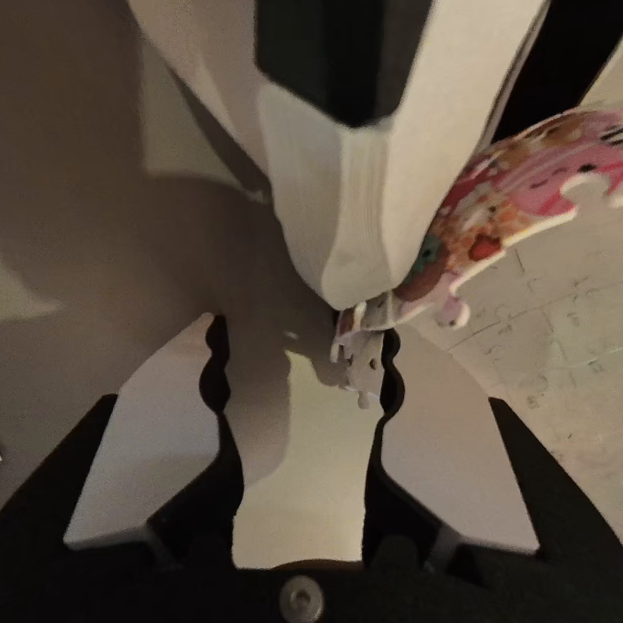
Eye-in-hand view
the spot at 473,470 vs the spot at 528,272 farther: the spot at 528,272
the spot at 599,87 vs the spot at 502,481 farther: the spot at 599,87
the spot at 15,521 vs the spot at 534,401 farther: the spot at 534,401
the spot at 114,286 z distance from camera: 5.1 inches
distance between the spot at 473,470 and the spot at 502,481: 0.2 inches
